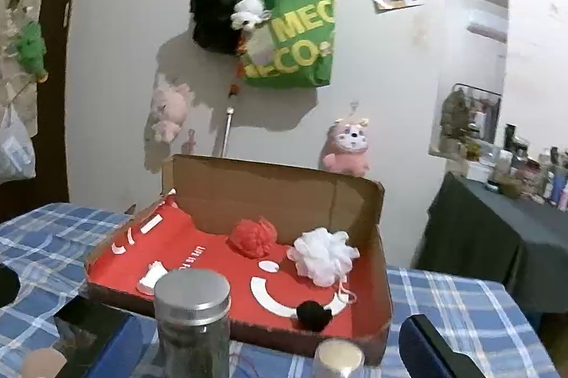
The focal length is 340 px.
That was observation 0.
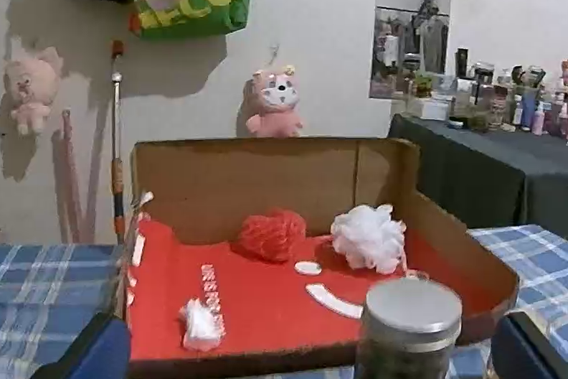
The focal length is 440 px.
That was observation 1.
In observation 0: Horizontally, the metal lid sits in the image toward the left.
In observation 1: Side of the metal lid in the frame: right.
